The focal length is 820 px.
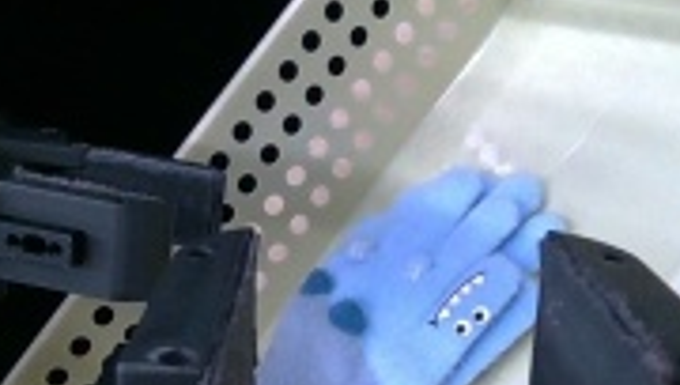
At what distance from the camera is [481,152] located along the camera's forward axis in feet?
1.096

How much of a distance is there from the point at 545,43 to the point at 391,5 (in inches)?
2.59

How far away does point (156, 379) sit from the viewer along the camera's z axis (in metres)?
0.068

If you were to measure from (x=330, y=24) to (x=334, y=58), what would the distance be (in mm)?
17

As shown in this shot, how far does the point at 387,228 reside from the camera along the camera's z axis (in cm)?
31.2

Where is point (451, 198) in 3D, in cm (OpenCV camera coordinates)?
(4.1, 0.2, 30.5)

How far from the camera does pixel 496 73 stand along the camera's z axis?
353 mm

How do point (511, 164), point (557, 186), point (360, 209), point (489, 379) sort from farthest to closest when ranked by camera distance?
1. point (360, 209)
2. point (511, 164)
3. point (557, 186)
4. point (489, 379)

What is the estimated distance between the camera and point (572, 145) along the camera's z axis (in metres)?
0.305

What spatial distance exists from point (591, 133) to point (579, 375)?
228 mm

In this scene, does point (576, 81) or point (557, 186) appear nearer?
point (557, 186)

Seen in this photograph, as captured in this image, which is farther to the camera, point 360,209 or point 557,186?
point 360,209

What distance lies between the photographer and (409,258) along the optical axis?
0.958 ft

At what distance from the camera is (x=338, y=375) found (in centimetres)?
27.3

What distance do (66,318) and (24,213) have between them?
13.1 centimetres

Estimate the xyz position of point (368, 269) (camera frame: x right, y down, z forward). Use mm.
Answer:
(10, 28, 298)

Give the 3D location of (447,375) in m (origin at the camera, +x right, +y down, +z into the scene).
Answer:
(0.034, 0.059, 0.262)

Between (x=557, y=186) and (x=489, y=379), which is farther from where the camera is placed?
(x=557, y=186)

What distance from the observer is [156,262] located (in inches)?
7.49

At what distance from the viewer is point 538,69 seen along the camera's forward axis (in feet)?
1.112

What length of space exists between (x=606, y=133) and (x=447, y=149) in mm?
71

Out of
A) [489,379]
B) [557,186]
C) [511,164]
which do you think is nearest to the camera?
[489,379]

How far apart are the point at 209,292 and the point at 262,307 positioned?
0.275m
